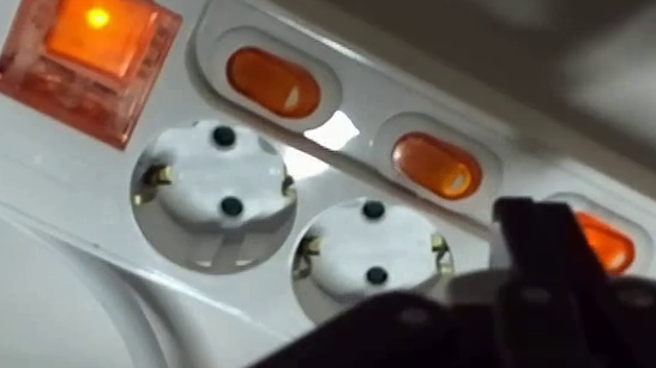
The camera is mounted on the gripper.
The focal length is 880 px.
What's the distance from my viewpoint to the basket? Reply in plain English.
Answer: The camera can't see the basket from here.
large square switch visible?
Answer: Yes.
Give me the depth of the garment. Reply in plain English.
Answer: This photo doesn't show any garment.
